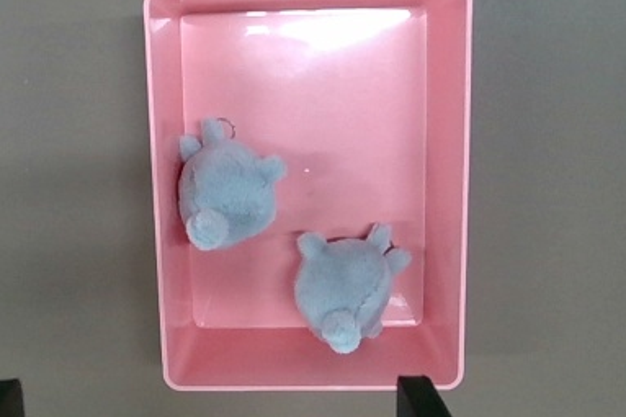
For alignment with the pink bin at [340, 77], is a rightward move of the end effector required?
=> Yes.
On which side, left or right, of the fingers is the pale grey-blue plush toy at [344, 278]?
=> right
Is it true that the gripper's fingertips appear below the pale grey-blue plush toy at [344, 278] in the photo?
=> Yes.
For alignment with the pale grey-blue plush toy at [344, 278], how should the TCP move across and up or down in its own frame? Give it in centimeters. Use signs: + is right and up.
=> (9.1, -8.3)
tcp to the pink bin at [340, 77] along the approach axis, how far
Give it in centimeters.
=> 41.5
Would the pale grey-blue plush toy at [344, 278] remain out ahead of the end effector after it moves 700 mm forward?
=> No.
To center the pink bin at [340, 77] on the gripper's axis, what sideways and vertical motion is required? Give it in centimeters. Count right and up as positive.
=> (9.4, 8.4)
